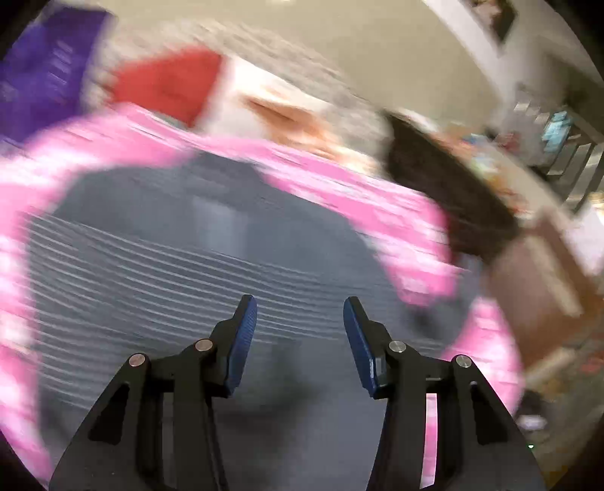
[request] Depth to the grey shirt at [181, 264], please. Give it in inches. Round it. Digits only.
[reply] 8
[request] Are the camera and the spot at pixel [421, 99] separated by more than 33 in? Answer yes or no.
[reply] Yes.
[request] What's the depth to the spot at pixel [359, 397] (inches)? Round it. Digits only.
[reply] 8
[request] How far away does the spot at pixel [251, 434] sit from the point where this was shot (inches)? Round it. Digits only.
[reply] 6
